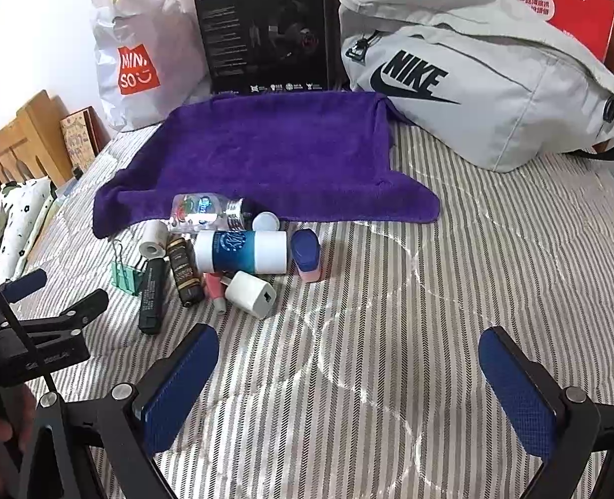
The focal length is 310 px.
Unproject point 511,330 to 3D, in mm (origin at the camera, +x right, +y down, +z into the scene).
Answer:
(160, 68, 198)

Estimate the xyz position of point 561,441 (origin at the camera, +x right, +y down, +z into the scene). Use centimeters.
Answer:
(5.5, 4.5, 4.1)

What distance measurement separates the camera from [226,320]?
24.2cm

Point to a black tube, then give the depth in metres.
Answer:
(152, 294), 0.255 metres

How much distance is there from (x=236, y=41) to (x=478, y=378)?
0.536m

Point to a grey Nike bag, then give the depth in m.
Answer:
(482, 76), 0.241 m

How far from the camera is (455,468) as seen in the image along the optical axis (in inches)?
5.79

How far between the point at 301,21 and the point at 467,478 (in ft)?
1.809

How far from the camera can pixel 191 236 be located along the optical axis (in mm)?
306

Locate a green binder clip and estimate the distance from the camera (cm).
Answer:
(125, 277), 27.1 cm

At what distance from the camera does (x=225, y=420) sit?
7.54 inches

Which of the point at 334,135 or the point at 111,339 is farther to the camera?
the point at 334,135

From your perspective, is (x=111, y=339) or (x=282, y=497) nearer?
(x=282, y=497)

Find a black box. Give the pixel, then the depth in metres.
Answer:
(266, 26), 0.372 metres

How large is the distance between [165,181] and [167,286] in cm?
16.2

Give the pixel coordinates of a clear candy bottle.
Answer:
[206,210]

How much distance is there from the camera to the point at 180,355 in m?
0.089

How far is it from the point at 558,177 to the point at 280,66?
1.462 feet

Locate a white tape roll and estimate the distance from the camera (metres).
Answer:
(153,240), 0.277 metres

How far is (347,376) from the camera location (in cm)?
20.1

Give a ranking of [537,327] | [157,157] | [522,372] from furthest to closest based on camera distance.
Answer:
[157,157] → [537,327] → [522,372]

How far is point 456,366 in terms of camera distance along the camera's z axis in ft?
0.627

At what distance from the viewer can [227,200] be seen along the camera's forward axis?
27.4cm
